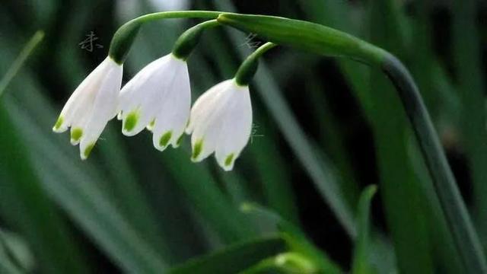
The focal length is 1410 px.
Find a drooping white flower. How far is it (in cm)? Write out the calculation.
Position in the image: (91, 106)
Opposite edges: (72, 144), (114, 61)
Size in pixels = √((114 - 72)² + (144 - 61)²) = 93 px
Real size ≈ 1.6 cm
Distance from the camera = focal length × real size / size in pixels = 1410 × 1.6 / 93 = 24.3 cm
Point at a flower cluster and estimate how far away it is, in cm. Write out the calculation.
Position in the image: (159, 109)
Opposite edges: (68, 100), (250, 120)
Size in pixels = √((250 - 68)² + (120 - 100)²) = 183 px
Real size ≈ 3.1 cm
Distance from the camera = focal length × real size / size in pixels = 1410 × 3.1 / 183 = 23.9 cm
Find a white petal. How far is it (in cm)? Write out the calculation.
Position in the image: (102, 107)
Opposite edges: (83, 159), (118, 65)
Size in pixels = √((118 - 83)² + (159 - 65)²) = 100 px
Real size ≈ 1.7 cm
Distance from the camera = focal length × real size / size in pixels = 1410 × 1.7 / 100 = 24.0 cm
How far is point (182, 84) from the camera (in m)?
0.237
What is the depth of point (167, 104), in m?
0.239
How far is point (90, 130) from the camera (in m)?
0.240
